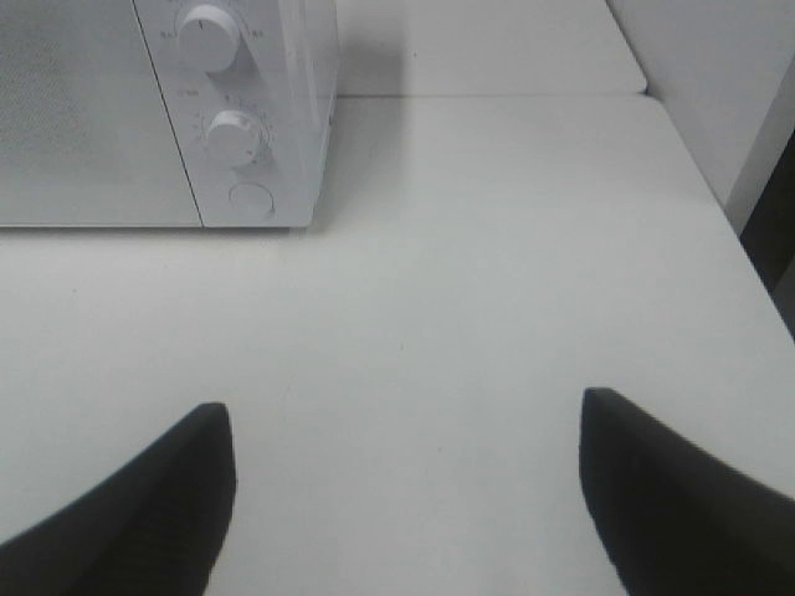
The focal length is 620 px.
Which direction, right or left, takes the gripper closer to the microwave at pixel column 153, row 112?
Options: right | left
left
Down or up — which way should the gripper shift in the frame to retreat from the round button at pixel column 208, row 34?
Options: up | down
down
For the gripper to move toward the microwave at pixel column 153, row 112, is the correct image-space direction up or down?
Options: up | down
up
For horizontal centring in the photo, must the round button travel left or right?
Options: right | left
right
